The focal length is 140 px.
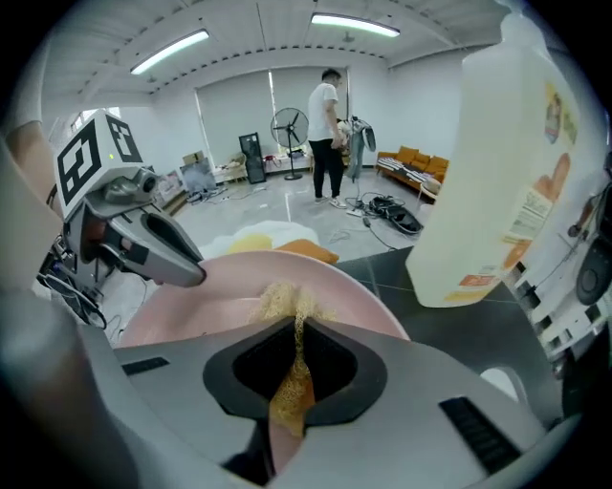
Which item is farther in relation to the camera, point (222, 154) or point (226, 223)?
point (222, 154)

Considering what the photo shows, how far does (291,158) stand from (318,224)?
1.850 meters

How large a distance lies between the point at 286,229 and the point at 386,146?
3.328 meters

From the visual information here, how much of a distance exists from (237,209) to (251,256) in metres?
2.138

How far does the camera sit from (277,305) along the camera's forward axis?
0.110 m

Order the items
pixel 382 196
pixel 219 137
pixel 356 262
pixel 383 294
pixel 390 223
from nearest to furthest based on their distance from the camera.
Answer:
pixel 383 294, pixel 356 262, pixel 390 223, pixel 382 196, pixel 219 137

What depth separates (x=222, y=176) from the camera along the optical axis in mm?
2743

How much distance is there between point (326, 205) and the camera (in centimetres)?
182.7

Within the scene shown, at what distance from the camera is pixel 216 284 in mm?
135

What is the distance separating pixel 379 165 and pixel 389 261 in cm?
330.5

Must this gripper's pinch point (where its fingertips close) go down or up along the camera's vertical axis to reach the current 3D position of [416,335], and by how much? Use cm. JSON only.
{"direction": "down", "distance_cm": 2.9}

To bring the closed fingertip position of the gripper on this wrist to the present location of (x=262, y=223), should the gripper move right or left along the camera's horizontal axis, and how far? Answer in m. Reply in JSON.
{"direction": "left", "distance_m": 0.392}

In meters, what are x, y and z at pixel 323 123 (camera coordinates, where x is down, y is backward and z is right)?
(-1.177, -1.151, 0.177)

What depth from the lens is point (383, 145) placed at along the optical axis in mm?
2687

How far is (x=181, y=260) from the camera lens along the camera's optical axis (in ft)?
0.353

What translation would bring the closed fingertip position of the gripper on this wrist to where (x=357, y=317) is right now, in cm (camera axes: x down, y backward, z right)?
(0.7, -0.2, 5.0)

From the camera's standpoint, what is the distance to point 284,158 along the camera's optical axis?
9.385 ft

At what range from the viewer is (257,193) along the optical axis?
235.2cm

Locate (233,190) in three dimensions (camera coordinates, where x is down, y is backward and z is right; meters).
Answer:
(-1.084, -2.599, -1.419)

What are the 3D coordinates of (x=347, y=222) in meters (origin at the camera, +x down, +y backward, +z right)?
(-0.251, -1.528, 0.460)

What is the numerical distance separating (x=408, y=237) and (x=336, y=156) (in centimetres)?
112.8

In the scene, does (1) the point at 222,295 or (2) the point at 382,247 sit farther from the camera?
(2) the point at 382,247

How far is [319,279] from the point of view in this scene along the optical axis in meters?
0.125

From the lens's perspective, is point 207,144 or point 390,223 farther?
point 207,144

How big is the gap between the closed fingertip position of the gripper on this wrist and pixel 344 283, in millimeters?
46

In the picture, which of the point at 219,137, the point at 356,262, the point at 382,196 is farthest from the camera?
the point at 219,137

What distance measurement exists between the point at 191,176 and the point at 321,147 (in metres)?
2.943
